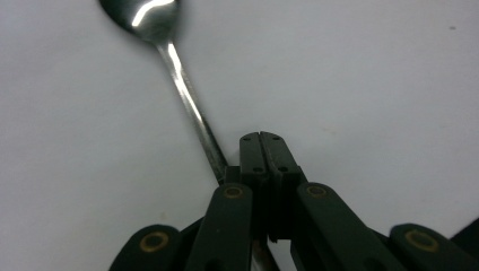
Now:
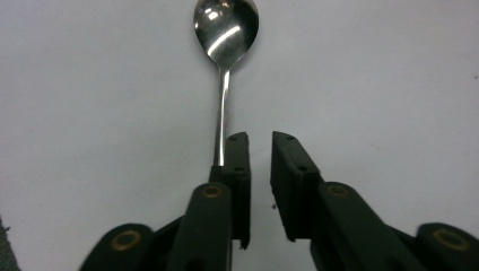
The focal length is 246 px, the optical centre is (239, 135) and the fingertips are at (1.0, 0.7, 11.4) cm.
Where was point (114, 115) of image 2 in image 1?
out of view
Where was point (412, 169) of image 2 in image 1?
[381, 153]
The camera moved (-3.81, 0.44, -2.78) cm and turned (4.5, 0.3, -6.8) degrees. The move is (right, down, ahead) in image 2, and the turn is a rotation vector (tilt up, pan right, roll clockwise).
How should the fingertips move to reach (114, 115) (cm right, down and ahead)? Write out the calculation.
Match in image 1: out of view, so can't triangulate
Depth by eye ≈ 13.2 cm
Right of the camera = (x − centre x) × depth / focal length = (114 − 239) × 13.2 / 246 = -6.7 cm
Down from the camera = (y − centre y) × depth / focal length = (115 − 135) × 13.2 / 246 = -1.1 cm
Offset = (right, down, depth) − fingertips = (-6.7, -1.1, 13.2) − (1.0, 0.7, 11.4) = (-7.7, -1.8, 1.8) cm
Would closing now pinch that exact spot? no
